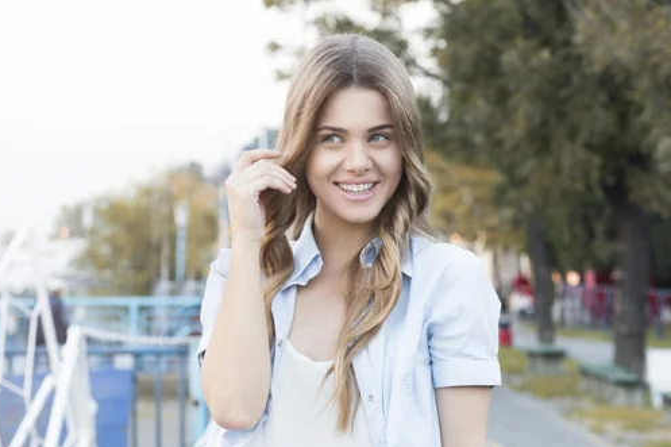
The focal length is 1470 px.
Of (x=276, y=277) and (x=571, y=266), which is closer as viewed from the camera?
(x=276, y=277)

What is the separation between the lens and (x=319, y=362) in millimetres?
2574

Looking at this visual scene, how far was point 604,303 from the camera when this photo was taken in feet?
164

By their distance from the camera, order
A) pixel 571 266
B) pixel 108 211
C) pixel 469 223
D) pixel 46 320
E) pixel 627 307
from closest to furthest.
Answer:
pixel 46 320, pixel 627 307, pixel 469 223, pixel 571 266, pixel 108 211

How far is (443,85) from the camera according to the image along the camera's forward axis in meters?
21.2

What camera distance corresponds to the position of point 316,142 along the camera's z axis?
2.66 m

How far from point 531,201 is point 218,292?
16739 mm

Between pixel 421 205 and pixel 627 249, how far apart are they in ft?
56.3

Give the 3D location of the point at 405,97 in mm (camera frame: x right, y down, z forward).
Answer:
(126, -225, 2636)

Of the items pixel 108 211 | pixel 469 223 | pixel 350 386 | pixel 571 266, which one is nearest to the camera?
pixel 350 386

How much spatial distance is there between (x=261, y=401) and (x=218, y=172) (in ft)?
79.0

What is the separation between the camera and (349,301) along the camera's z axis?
2638 mm

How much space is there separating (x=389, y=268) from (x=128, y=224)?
7536cm

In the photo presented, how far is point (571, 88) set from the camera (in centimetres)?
1609

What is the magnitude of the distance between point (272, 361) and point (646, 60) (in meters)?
11.7

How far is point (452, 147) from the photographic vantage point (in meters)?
21.7

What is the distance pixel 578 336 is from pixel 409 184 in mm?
42077

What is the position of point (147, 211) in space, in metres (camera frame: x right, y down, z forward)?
(-10.10, -0.65, 78.98)

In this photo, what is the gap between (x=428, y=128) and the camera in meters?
22.0

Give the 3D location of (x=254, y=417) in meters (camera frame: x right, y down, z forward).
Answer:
(-0.14, 0.33, 2.52)

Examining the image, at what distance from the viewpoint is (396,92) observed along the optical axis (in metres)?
2.62

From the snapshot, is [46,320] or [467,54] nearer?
[46,320]

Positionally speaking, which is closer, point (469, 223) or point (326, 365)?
point (326, 365)
